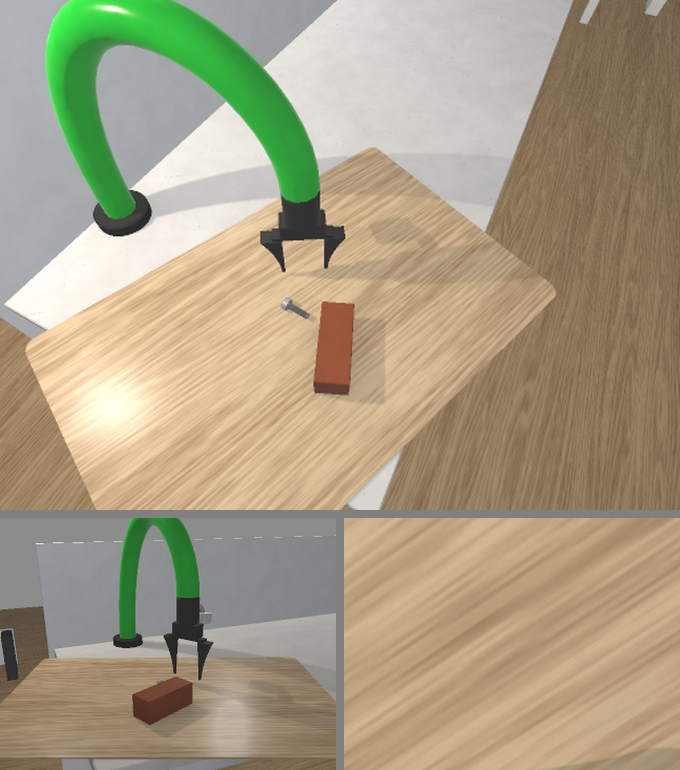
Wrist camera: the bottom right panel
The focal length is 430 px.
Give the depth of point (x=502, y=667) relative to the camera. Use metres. Roughly 0.127 m.
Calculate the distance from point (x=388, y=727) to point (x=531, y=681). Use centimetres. Roughly 4.6 cm.
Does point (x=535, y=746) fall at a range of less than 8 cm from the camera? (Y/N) N.
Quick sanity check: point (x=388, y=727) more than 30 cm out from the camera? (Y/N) N.
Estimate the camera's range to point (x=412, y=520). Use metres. Roughly 0.123 m.
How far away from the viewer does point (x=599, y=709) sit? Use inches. Roughly 5.0 in.
